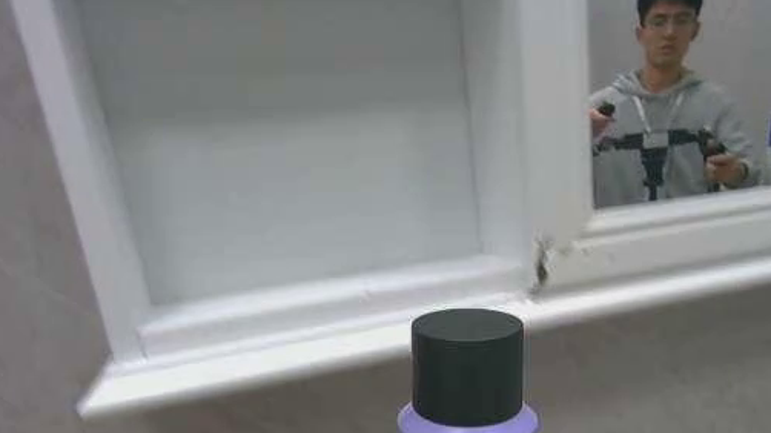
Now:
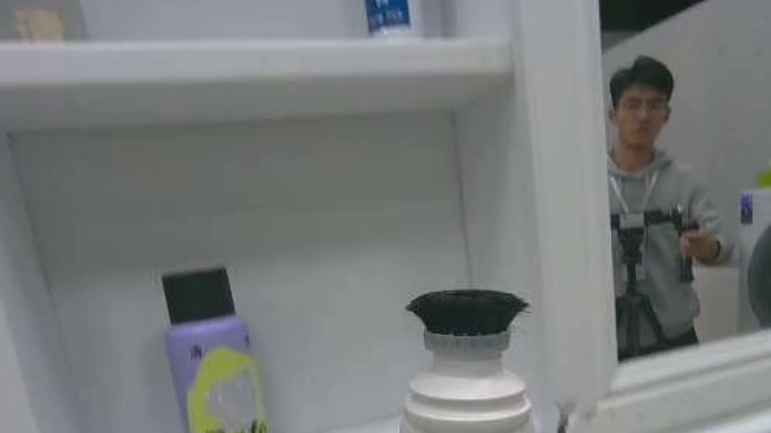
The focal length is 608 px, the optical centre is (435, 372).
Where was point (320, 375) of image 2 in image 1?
[339, 222]
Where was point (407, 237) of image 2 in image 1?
[418, 100]
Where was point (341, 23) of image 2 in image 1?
out of view
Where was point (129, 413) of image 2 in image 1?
[179, 245]
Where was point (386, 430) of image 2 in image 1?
[394, 271]
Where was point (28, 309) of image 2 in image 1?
[99, 137]
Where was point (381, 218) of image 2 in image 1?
[394, 82]
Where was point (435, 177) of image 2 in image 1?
[444, 45]
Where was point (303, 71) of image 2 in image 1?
out of view
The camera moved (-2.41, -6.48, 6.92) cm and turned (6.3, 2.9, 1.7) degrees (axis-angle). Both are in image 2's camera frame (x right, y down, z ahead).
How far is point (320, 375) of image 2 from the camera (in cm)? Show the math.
In image 1: (339, 222)
Lens distortion: small
With the camera's turn undone = (339, 222) rotated by (-6.3, -2.9, -1.7) degrees = (306, 294)
Parallax in y = 294 - 375 = -81 px
Pixels from centre = 294 - 372 = -78 px
Depth = (focal length · move down - pixels from centre · move ahead) / parallax = (608 · (-6.48) - (-78) · 6.92) / (-81) = (-3939.84 - (-539.76)) / (-81) = -3400.08 / (-81) = 42.0 cm
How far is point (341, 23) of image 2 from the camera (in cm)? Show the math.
In image 1: out of view, so can't triangulate
Depth ≈ 37.5 cm
